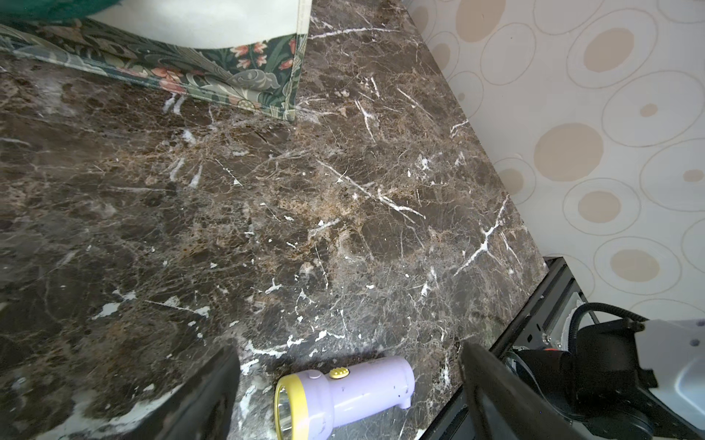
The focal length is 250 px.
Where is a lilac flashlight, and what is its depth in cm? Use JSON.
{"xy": [319, 402], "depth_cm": 17.5}
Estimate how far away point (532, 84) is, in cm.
49.5
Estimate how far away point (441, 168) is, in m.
0.420
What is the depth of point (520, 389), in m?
0.069
